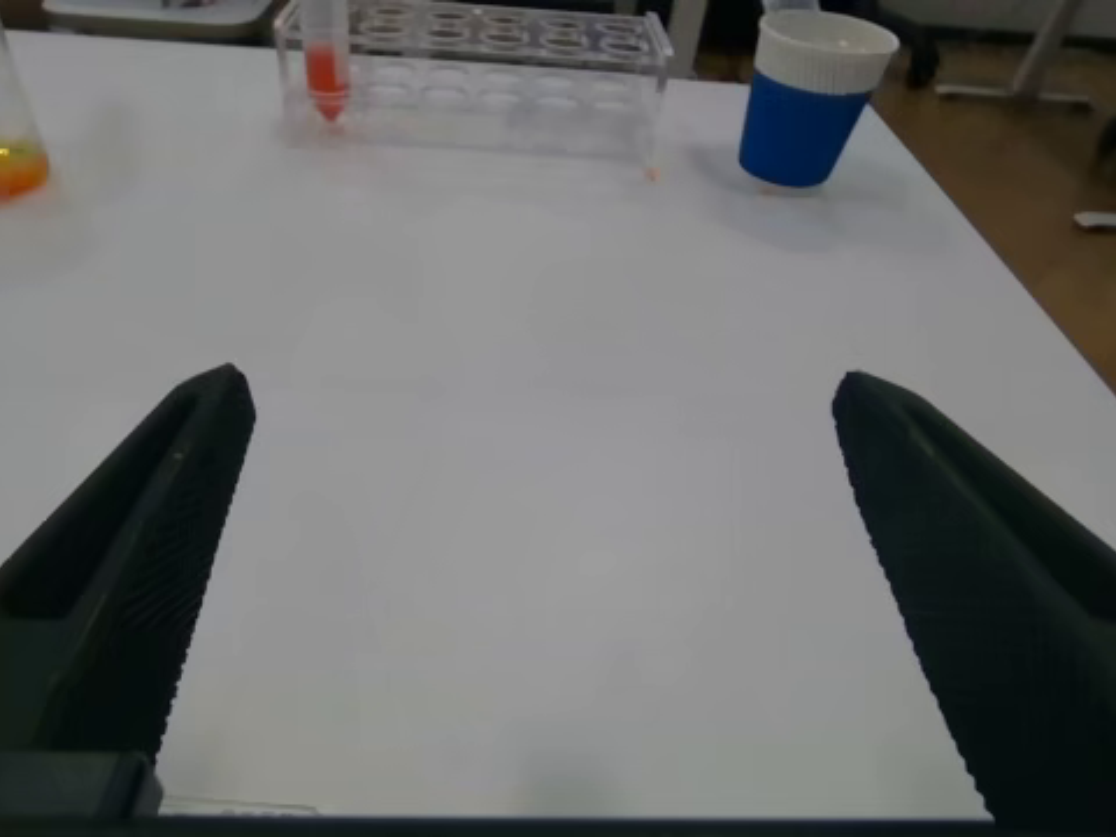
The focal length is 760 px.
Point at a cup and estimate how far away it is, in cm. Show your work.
Location: (826, 49)
Opposite edges: (752, 90), (864, 109)
Size in pixels = √((864 − 752)² + (109 − 90)²) = 114 px
Physical size ≈ 6.5 cm
Depth = focal length × physical size / size in pixels = 760 × 6.5 / 114 = 43.3 cm
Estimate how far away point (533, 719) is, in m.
0.232
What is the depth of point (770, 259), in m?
0.431
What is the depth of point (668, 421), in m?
0.329
